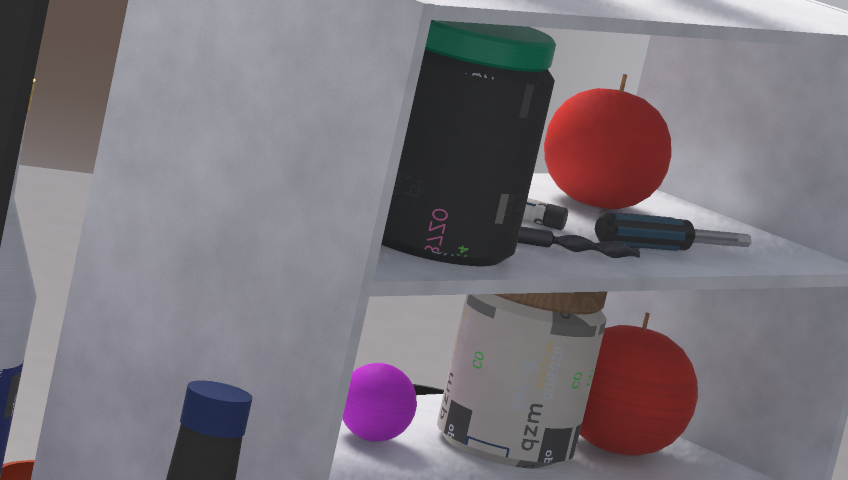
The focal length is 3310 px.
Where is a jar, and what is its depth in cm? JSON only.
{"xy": [471, 143], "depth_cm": 162.3}
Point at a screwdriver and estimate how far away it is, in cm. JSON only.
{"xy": [661, 232], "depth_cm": 178.2}
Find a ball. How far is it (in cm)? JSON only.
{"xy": [379, 402], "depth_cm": 178.1}
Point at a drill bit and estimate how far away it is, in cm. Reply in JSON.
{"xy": [574, 243], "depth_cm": 173.6}
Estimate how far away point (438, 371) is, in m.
5.75
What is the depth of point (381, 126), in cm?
155.0
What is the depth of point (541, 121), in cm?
164.8
